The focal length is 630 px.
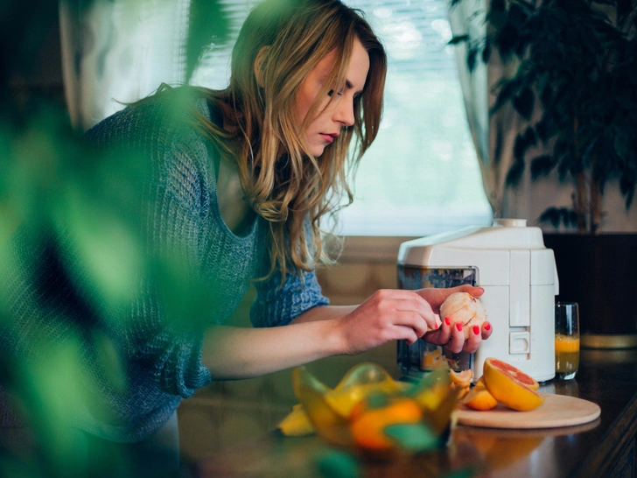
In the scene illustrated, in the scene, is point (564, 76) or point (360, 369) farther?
point (564, 76)

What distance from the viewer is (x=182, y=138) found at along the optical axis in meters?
0.68

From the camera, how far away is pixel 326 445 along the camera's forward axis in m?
0.39

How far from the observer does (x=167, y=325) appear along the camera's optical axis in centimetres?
59

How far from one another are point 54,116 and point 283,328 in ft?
1.39

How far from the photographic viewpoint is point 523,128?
1460mm

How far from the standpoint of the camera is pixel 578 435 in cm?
58

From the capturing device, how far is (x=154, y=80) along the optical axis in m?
0.53

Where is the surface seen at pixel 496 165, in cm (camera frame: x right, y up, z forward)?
(42, 17, 147)

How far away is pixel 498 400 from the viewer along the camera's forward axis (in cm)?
64

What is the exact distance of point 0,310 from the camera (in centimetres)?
64

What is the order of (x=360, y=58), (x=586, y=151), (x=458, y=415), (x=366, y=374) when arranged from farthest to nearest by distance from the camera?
(x=586, y=151) > (x=360, y=58) > (x=458, y=415) > (x=366, y=374)

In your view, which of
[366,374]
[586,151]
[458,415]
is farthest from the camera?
[586,151]

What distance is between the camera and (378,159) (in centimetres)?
167

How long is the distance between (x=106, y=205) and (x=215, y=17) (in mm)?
254

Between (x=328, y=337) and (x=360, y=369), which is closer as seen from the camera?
(x=360, y=369)

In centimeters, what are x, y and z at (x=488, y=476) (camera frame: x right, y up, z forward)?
(13, -17, 46)

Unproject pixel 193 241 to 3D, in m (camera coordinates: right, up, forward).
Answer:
(-0.13, 0.00, 0.67)

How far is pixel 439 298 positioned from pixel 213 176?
32 centimetres

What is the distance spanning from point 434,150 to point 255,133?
35.6 inches

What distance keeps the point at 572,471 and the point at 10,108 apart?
0.46 m

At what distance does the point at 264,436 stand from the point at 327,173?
1.59 ft

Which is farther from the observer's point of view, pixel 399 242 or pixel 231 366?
pixel 399 242
